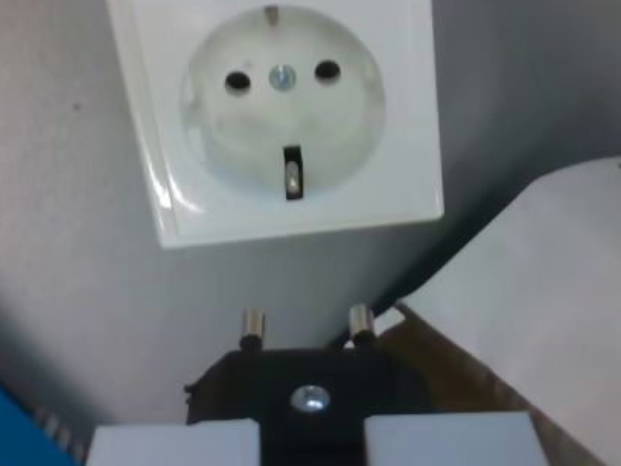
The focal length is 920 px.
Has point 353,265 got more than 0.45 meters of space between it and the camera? No
